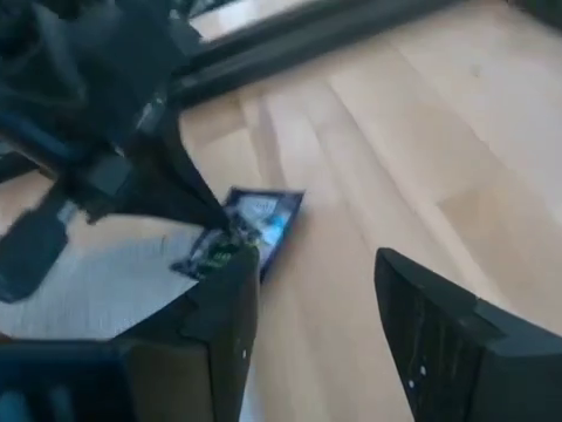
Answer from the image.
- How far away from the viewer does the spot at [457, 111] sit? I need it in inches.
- Close to 10.1 inches.
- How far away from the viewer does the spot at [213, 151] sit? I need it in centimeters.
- 30.6 centimeters from the camera.
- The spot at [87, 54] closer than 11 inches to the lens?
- yes
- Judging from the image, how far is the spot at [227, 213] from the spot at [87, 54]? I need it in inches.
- Around 5.0 inches, point to point.
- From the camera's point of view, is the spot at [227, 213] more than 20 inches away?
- no
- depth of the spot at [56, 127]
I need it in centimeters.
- That's 14.9 centimeters.
